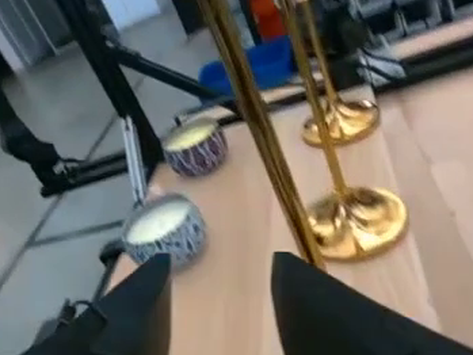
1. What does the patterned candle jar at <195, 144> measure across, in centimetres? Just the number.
5.9
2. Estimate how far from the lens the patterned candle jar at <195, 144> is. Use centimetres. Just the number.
40.3
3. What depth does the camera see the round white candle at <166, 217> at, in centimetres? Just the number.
33.1
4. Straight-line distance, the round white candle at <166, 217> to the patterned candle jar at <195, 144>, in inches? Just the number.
3.9
